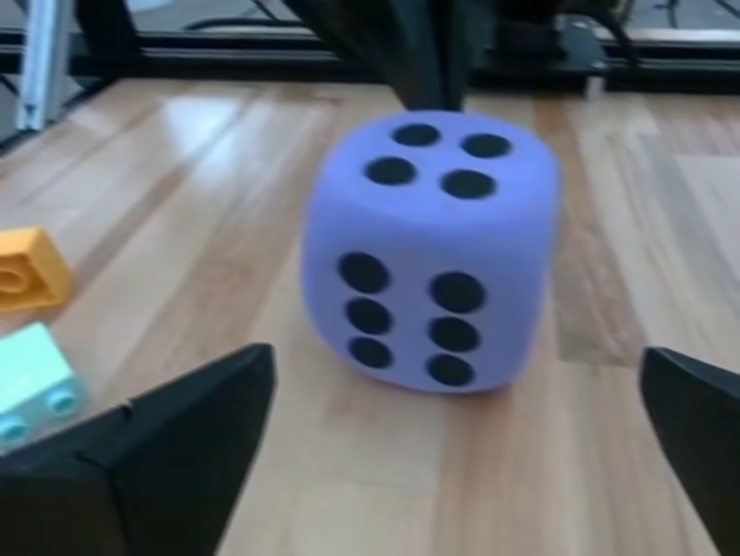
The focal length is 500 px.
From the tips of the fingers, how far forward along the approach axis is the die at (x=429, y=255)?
The die at (x=429, y=255): 4.1 centimetres.

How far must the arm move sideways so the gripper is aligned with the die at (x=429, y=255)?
0.6 centimetres to the left, more or less.

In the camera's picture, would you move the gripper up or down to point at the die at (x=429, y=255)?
In the picture, up.

